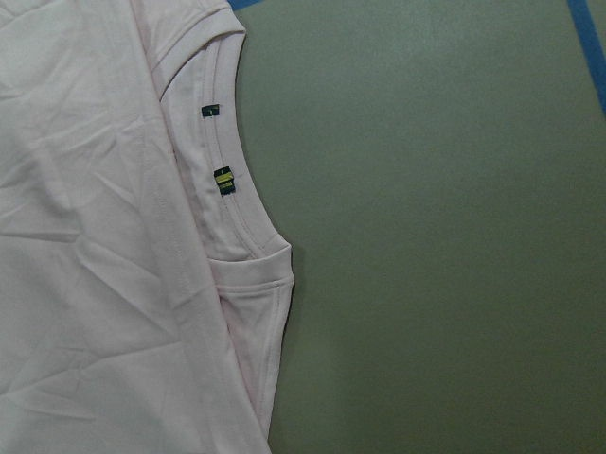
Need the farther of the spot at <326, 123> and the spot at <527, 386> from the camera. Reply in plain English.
Comparing how far the spot at <326, 123> and the spot at <527, 386> are from the camera, the farther is the spot at <326, 123>.

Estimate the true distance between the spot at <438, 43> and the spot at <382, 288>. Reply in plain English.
The spot at <438, 43> and the spot at <382, 288> sit about 15.7 centimeters from each other.

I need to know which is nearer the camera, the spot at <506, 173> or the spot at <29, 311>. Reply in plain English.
The nearer to the camera, of the spot at <506, 173> and the spot at <29, 311>, is the spot at <506, 173>.

